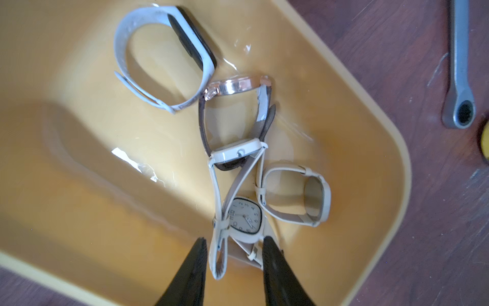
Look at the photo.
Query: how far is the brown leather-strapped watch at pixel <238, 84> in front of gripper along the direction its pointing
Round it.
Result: 6 centimeters
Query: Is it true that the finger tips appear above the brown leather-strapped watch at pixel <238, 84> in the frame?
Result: no
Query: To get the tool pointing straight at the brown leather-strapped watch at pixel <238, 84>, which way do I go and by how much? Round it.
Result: 0 centimeters left, 7 centimeters up
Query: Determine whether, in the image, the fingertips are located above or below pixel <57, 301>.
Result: above
